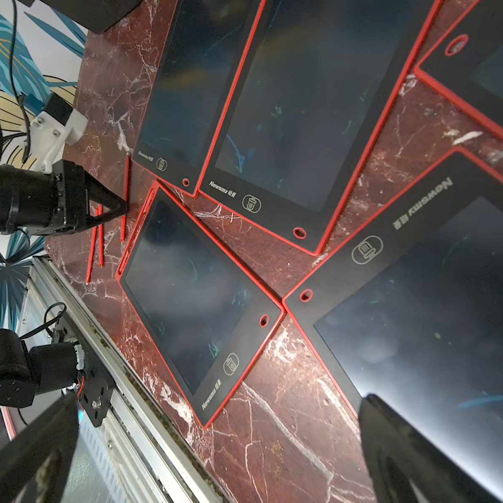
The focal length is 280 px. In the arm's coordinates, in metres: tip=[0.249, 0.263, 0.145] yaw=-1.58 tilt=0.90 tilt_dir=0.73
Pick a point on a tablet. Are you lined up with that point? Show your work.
Tablet: pixel (459, 315)
Where the gripper would land if it went straight down: (341, 351)
Error right in the picture ≈ 0.065 m
Error up in the picture ≈ 0.026 m
Picture right, in the arm's axes = (cos(yaw), sin(yaw)) = (cos(-1.58), sin(-1.58)) = (-0.009, -1.000)
Picture up, in the arm's axes = (-sin(yaw), cos(yaw)) = (1.000, -0.009)
Move = error right · picture right + error up · picture up = 0.065 · (-0.009, -1.000) + 0.026 · (1.000, -0.009) = (0.025, -0.065) m
New position = tip + move = (0.249, 0.263) + (0.025, -0.065) = (0.274, 0.198) m
Distance to move = √(0.025² + (-0.065)²) = 0.070 m
Lined up (within 0.02 m)? 0.070 ≥ 0.02, so no
